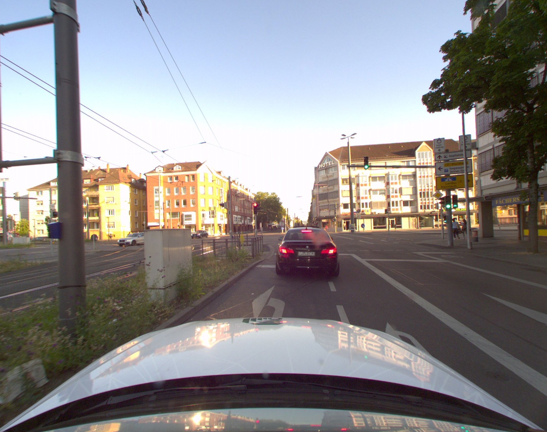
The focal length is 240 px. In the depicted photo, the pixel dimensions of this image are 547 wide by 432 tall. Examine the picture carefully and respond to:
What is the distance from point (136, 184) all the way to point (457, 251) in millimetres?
78128

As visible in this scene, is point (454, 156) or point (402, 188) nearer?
point (454, 156)

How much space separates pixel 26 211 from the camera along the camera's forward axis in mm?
72059

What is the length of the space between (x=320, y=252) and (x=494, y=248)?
1278cm

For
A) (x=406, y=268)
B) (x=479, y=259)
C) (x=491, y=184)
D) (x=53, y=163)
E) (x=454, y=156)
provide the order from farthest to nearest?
1. (x=491, y=184)
2. (x=454, y=156)
3. (x=479, y=259)
4. (x=406, y=268)
5. (x=53, y=163)

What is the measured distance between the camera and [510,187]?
17854 mm

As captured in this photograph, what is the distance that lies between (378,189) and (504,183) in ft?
137

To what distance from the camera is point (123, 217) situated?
207 ft

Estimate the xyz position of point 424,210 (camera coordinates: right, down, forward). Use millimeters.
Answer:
(33737, -1145, 57458)

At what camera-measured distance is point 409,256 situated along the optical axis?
39.8 ft

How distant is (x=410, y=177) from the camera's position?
5874cm

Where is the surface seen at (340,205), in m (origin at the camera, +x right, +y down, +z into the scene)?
(15.45, -2.34, 58.80)

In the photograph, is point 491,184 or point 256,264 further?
point 491,184

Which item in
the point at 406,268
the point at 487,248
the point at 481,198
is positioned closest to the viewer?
the point at 406,268

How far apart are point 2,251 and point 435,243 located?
4410 cm

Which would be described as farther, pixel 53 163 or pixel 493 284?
pixel 493 284

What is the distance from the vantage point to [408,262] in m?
9.81

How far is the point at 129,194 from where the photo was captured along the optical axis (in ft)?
217

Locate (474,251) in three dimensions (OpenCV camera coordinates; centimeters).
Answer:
(987, 176, 1263)

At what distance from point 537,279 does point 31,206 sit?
319 ft

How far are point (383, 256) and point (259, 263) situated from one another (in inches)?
242

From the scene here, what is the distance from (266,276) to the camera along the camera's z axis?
7382mm

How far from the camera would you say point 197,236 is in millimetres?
42786
